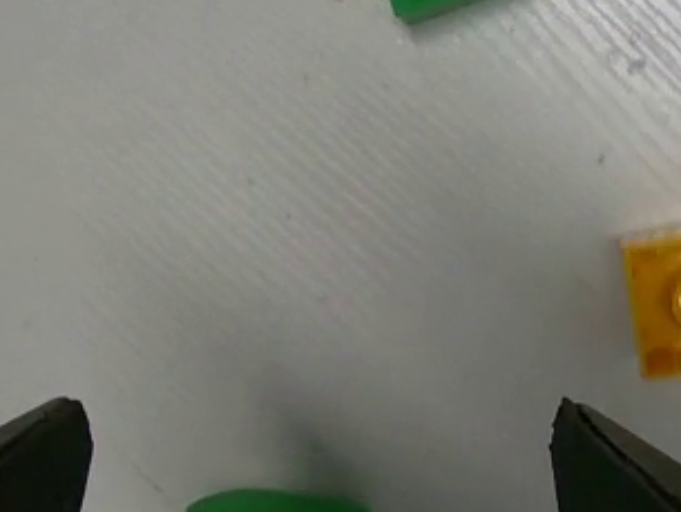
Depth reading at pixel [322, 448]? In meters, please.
0.245 metres

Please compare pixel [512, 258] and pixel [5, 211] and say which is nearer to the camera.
Pixel [512, 258]

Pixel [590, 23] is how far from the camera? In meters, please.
0.211 metres

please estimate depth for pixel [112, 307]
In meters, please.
0.256 metres

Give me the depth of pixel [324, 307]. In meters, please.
0.239 metres

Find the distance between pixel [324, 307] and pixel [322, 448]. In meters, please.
0.041 metres

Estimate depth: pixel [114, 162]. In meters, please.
0.248 metres

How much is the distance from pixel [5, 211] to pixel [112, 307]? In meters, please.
0.043 metres

